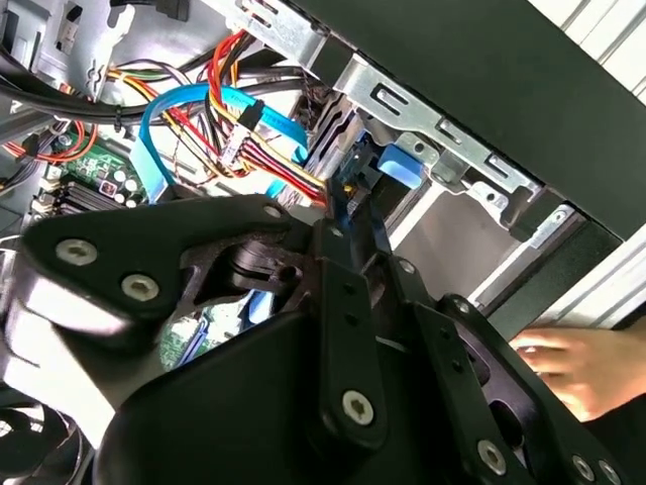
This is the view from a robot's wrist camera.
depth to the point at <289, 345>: 8.0 centimetres.
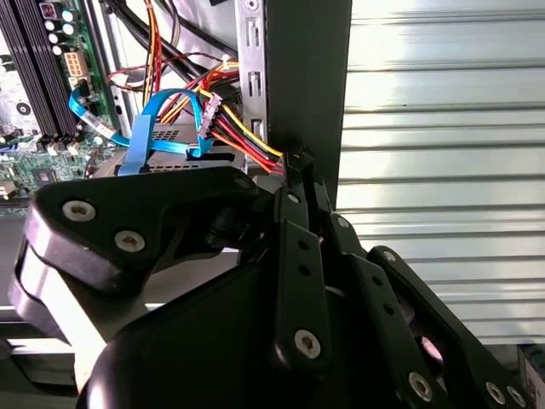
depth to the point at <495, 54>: 30.4 centimetres.
